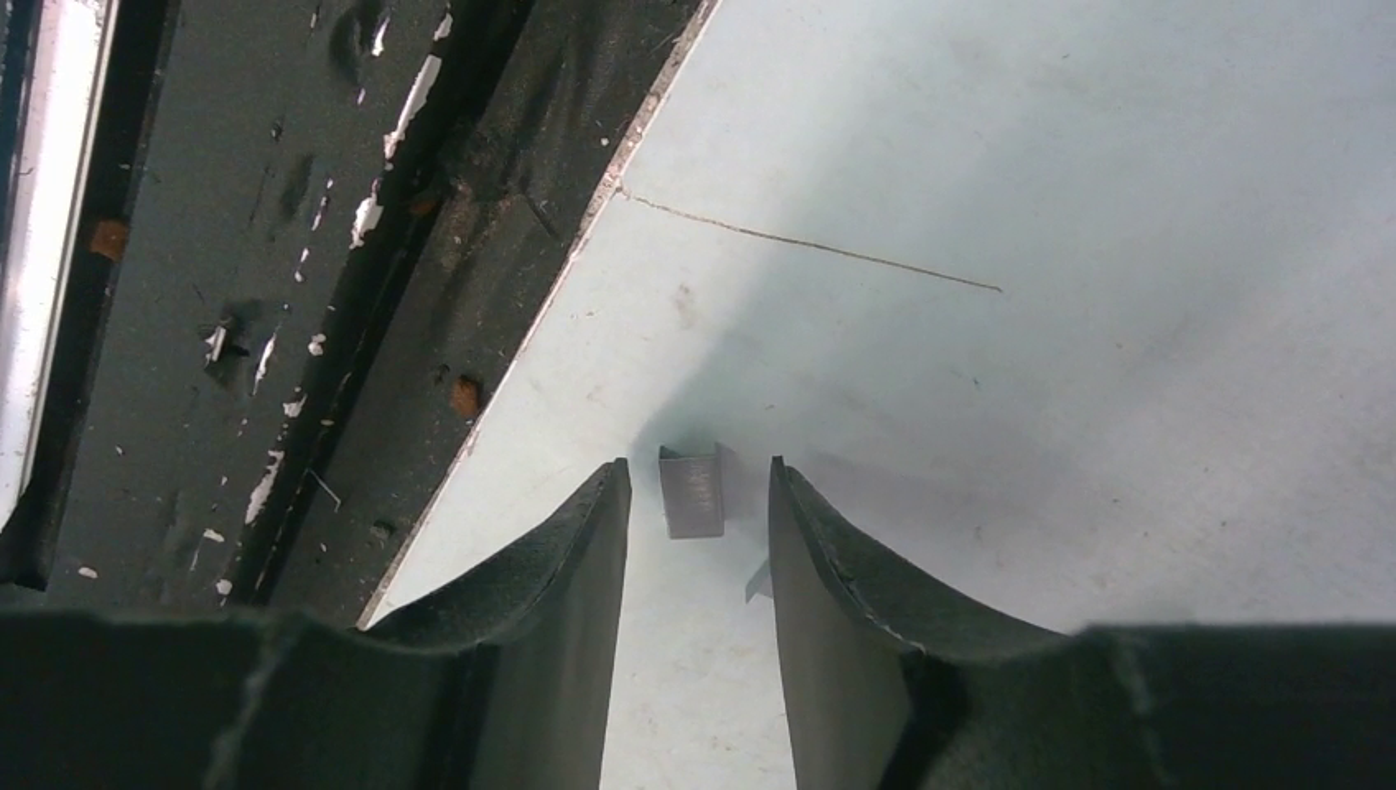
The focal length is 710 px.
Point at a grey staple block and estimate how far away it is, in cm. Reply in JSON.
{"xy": [690, 473], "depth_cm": 15.7}
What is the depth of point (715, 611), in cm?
18.2
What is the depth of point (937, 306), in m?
0.140
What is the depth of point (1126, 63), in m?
0.118
